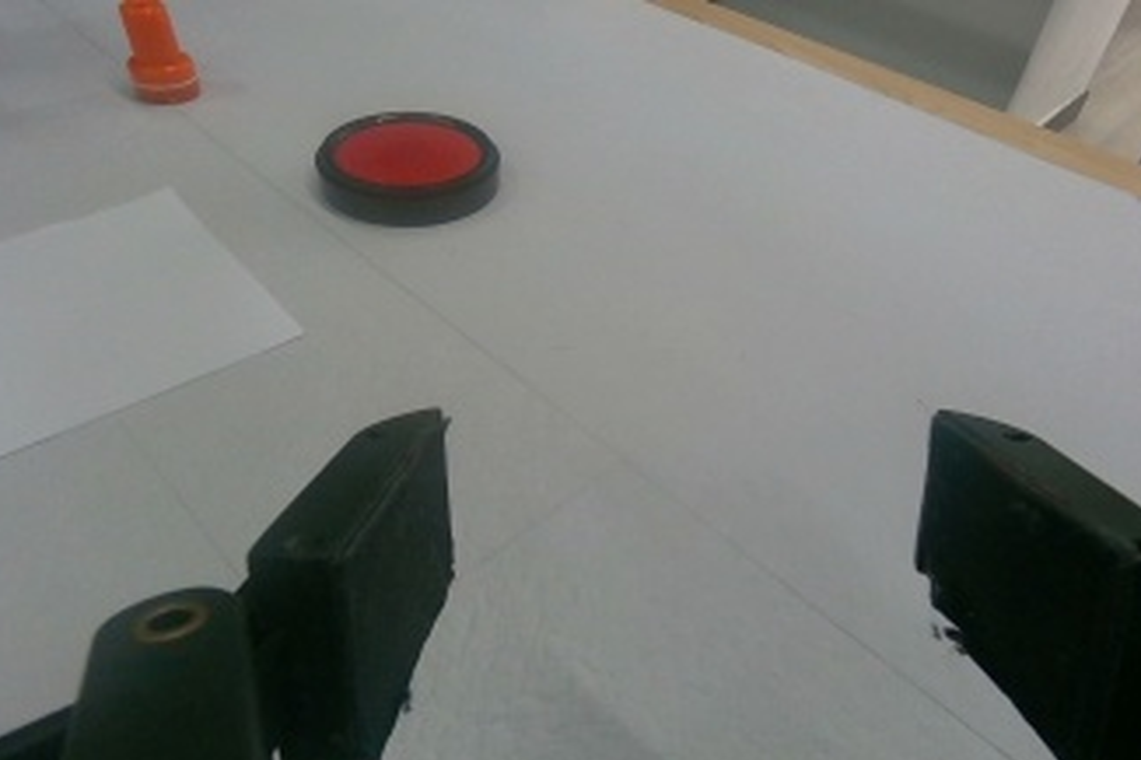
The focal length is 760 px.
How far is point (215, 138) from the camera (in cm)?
31.1
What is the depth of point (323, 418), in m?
0.21
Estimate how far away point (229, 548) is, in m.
0.18
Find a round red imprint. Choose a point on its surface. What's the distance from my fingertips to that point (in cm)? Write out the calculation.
Where the fingertips would meet: at (678, 463), depth ≈ 11.2 cm
Round red imprint: at (393, 152), depth ≈ 29.2 cm
Ahead = object depth - fingertip depth = 29.2 - 11.2 = 18.0 cm
Right of the fingertips ≈ -9.5 cm
Down from the fingertips ≈ -10.9 cm
Distance = √(ahead² + right² + down²) = √(18.0² + (-9.5)² + (-10.9)²) = 23.1 cm
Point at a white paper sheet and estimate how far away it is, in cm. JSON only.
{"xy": [71, 320], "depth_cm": 22.6}
